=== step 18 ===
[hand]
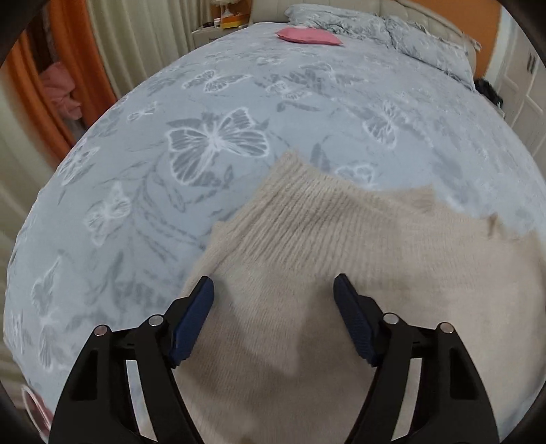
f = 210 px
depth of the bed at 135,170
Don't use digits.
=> twenty centimetres
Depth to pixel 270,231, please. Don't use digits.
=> fourteen centimetres
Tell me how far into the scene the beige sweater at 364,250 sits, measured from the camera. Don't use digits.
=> fourteen centimetres
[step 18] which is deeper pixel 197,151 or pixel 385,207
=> pixel 197,151
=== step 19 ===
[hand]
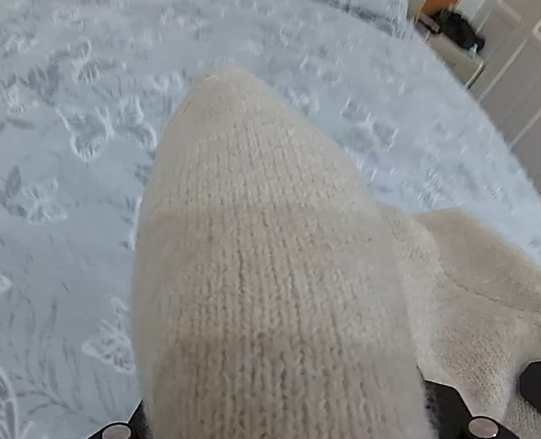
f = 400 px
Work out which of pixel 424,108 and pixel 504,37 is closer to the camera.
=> pixel 424,108
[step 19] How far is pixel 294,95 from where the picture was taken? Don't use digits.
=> seventy-eight centimetres
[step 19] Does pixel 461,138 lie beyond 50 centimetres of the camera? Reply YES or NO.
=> YES
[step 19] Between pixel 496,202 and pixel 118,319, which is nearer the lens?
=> pixel 118,319
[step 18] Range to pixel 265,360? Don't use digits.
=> ten centimetres
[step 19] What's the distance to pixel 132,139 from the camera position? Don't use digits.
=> fifty-four centimetres
